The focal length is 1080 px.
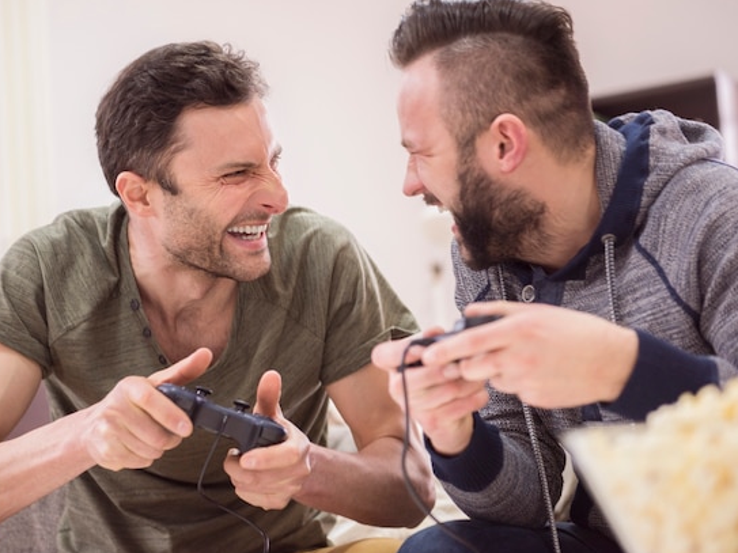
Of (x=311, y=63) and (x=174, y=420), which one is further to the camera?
(x=311, y=63)

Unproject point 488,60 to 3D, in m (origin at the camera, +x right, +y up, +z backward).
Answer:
(0.16, 0.28, -1.42)

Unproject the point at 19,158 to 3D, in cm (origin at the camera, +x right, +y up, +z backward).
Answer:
(-95, 32, -295)

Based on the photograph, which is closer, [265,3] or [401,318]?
[401,318]

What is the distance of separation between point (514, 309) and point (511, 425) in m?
0.53

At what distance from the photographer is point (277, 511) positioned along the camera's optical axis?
173 centimetres

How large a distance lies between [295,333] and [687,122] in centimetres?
68

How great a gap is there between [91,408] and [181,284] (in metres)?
0.40

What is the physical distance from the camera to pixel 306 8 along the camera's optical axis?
353cm

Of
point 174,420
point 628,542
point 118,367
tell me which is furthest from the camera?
point 118,367

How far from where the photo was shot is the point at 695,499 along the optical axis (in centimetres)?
62

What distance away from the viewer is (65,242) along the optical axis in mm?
1764

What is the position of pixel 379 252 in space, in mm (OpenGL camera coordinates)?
(35, 80, -3529)

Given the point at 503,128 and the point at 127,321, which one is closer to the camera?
the point at 503,128

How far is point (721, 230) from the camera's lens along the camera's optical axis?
1.23 metres

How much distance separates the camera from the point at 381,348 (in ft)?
3.51

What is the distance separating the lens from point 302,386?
1.73 metres

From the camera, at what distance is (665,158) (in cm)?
135

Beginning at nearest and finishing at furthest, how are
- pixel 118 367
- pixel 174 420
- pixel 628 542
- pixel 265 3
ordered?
pixel 628 542 < pixel 174 420 < pixel 118 367 < pixel 265 3

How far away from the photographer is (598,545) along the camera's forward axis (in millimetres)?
1361

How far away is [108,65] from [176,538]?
1.78m

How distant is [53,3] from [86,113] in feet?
1.04

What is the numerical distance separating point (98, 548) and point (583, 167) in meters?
0.98
